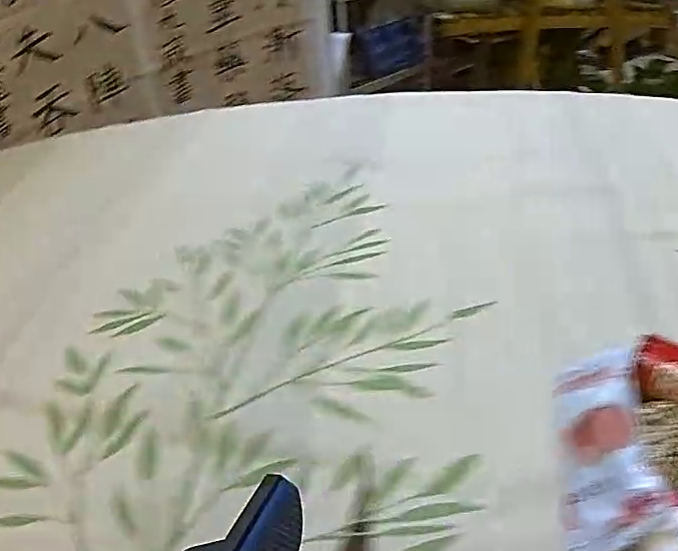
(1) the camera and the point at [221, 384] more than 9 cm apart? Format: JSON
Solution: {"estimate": true}
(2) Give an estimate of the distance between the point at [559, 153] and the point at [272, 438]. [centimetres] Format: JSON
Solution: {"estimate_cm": 24.2}
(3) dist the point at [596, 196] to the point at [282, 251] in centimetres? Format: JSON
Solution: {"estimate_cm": 16.3}
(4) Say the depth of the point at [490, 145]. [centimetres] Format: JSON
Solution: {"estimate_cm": 35.9}
